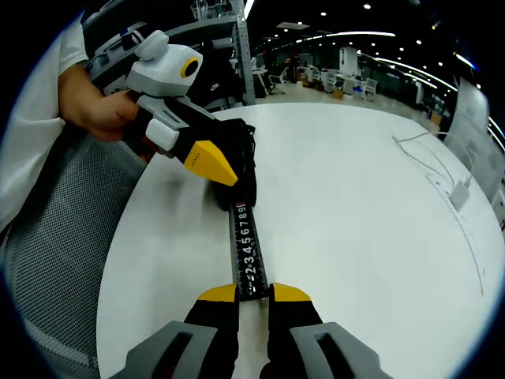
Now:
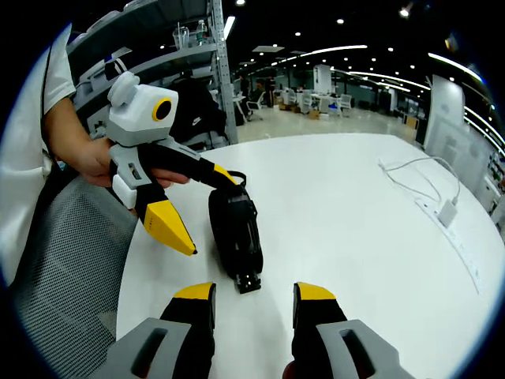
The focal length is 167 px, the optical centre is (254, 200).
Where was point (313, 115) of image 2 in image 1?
[337, 95]
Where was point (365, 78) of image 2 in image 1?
[392, 66]
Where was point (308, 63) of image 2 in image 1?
[334, 44]
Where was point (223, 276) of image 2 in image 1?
[216, 213]
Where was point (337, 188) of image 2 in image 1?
[347, 149]
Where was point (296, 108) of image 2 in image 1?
[319, 86]
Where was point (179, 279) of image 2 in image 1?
[173, 215]
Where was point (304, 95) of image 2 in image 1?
[328, 75]
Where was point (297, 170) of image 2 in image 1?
[308, 130]
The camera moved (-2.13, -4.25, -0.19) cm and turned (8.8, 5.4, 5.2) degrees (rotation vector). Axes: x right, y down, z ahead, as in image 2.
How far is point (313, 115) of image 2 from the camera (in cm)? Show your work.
Match in image 1: (337, 95)
Lens distortion: too large to triangulate
Estimated depth ≈ 342.7 cm
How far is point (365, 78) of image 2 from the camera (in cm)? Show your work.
Match in image 1: (392, 66)
Lens distortion: too large to triangulate
Estimated depth ≈ 345.8 cm
